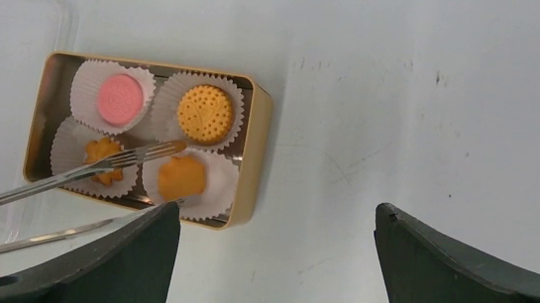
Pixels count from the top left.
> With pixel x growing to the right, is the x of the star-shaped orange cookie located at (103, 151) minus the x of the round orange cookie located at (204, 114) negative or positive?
negative
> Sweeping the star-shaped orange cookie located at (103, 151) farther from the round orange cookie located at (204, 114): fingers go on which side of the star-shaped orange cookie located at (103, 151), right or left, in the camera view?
right
